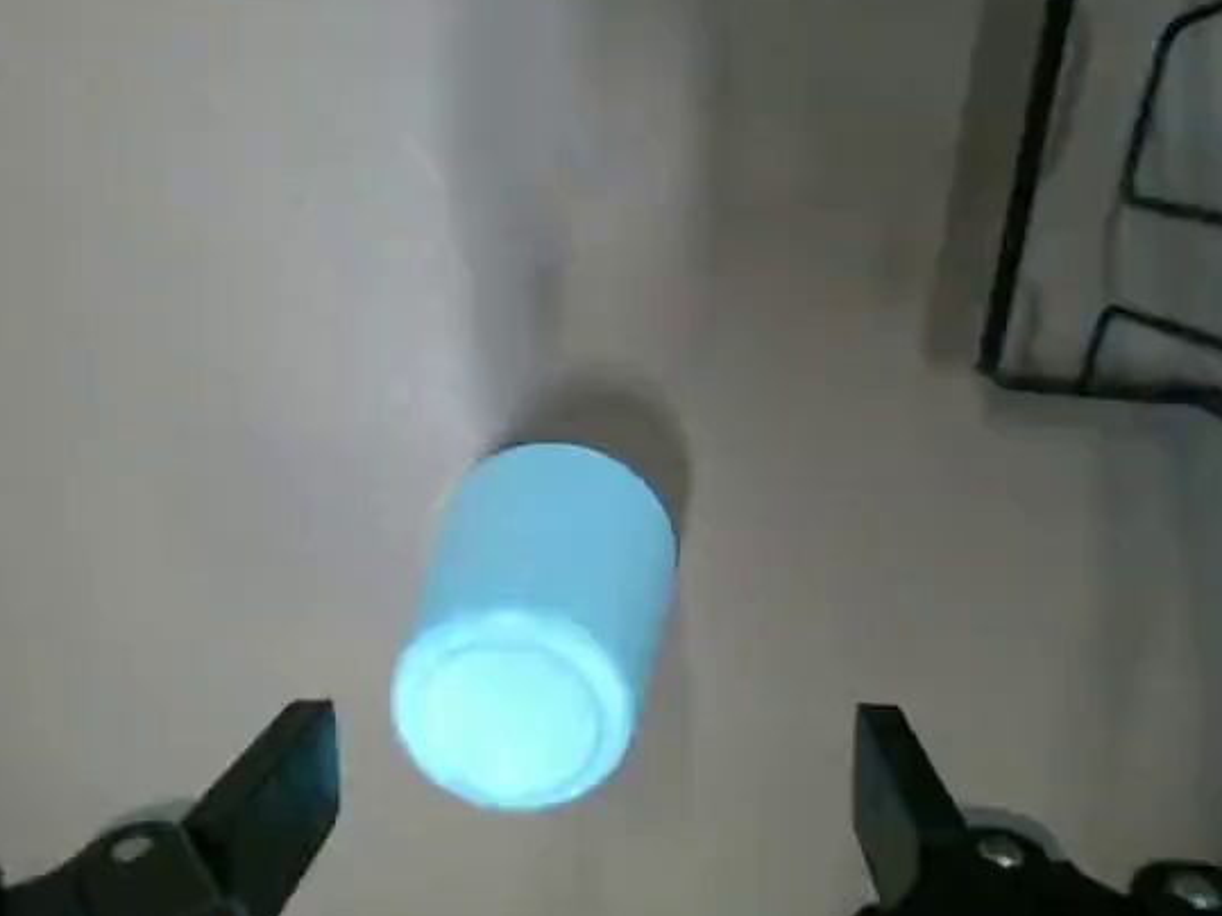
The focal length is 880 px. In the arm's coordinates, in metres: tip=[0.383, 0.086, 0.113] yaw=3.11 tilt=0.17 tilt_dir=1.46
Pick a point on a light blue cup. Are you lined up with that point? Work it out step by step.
Light blue cup: pixel (524, 665)
Going straight down, the gripper lands at: (616, 601)
Gap right in the image ≈ -0.019 m
Gap up in the image ≈ -0.007 m
Image right, in the arm's axes = (cos(yaw), sin(yaw)) = (cos(3.11), sin(3.11)) = (-1.000, 0.032)
Image up, in the arm's axes = (-sin(yaw), cos(yaw)) = (-0.032, -1.000)
Move = gap right · image right + gap up · image up = -0.019 · (-1.000, 0.032) + (-0.007) · (-0.032, -1.000) = (0.019, 0.006) m
New position = tip + move = (0.383, 0.086) + (0.019, 0.006) = (0.402, 0.092) m
Length of the move = √(0.019² + 0.006²) = 0.01992 m
Lined up (within 0.02 m)? 0.01992 < 0.02, so yes
